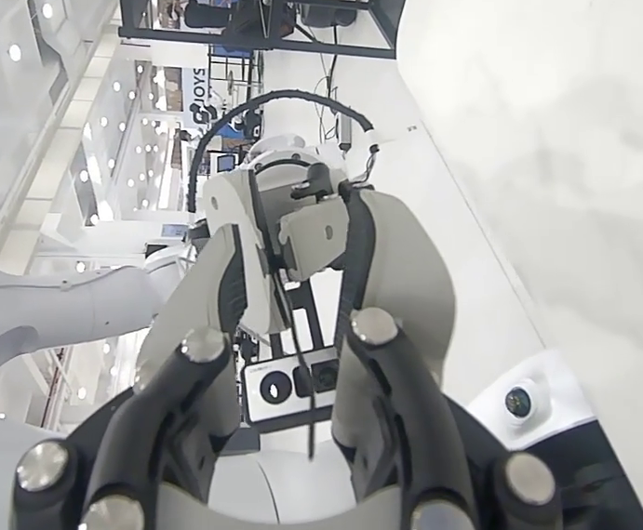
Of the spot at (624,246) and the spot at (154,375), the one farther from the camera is the spot at (624,246).
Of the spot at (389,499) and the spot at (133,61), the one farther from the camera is the spot at (133,61).
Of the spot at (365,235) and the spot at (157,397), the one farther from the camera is the spot at (365,235).
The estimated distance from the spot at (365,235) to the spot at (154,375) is 5.8 centimetres.
